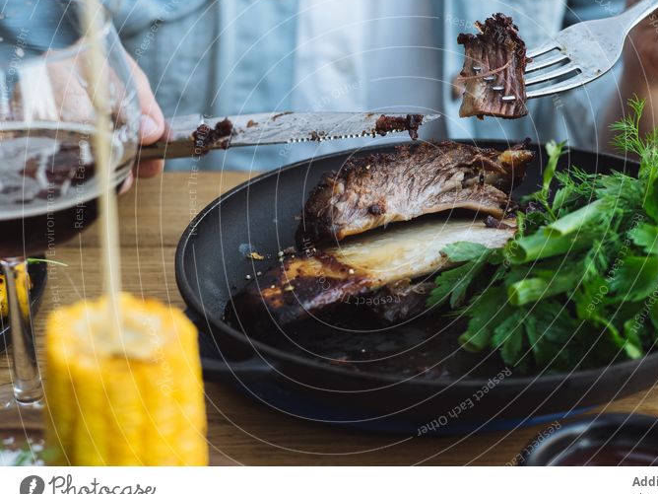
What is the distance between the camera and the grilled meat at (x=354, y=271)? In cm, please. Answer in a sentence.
The camera sees the grilled meat at (x=354, y=271) at a depth of 53.4 cm.
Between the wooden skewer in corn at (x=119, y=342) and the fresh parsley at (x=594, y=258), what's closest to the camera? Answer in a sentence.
Of the fresh parsley at (x=594, y=258) and the wooden skewer in corn at (x=119, y=342), the one nearer the lens is the wooden skewer in corn.
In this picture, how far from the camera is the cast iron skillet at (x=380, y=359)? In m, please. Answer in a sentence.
The distance from the camera to the cast iron skillet at (x=380, y=359) is 0.503 m.
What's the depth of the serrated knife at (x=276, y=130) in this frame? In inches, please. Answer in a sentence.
The serrated knife at (x=276, y=130) sits 22.5 in from the camera.
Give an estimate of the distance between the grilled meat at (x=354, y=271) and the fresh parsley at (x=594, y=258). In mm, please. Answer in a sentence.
The grilled meat at (x=354, y=271) and the fresh parsley at (x=594, y=258) sit about 111 mm from each other.
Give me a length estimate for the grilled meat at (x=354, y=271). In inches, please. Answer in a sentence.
The actual length of the grilled meat at (x=354, y=271) is close to 5.3 in.
